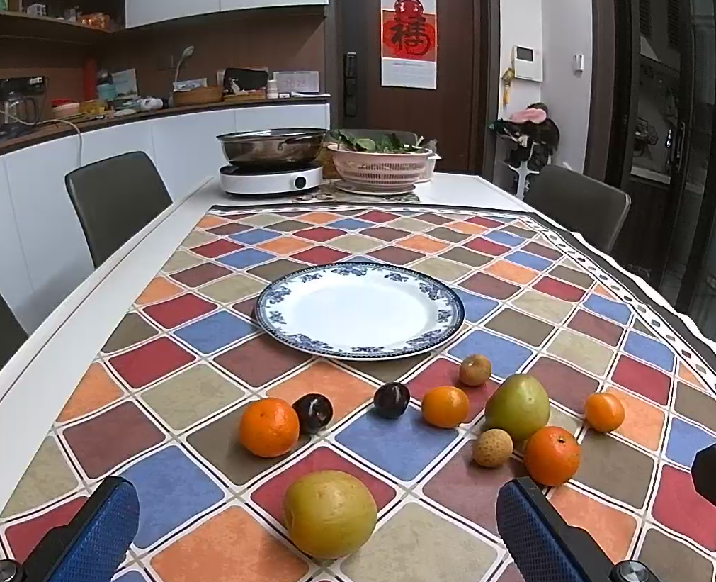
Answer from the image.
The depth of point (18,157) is 907 millimetres.
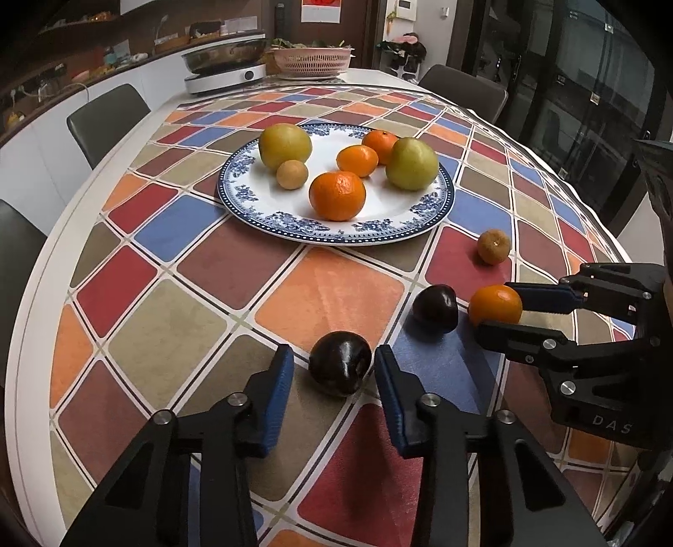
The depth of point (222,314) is 139 millimetres.
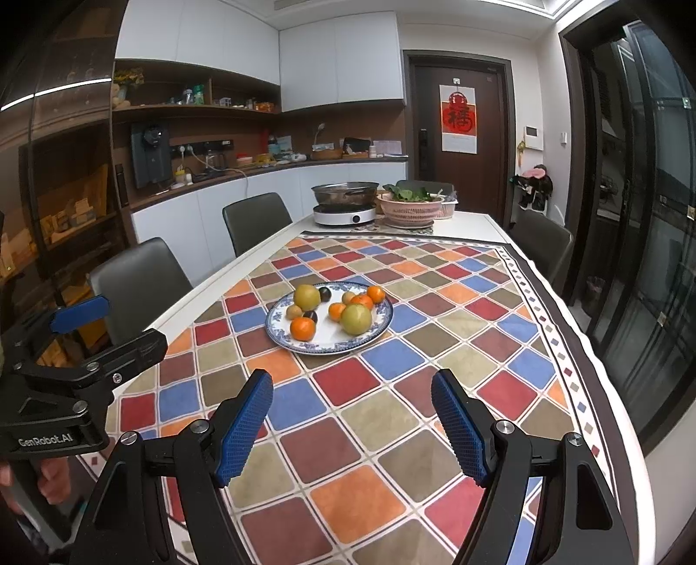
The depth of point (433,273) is 598 millimetres.
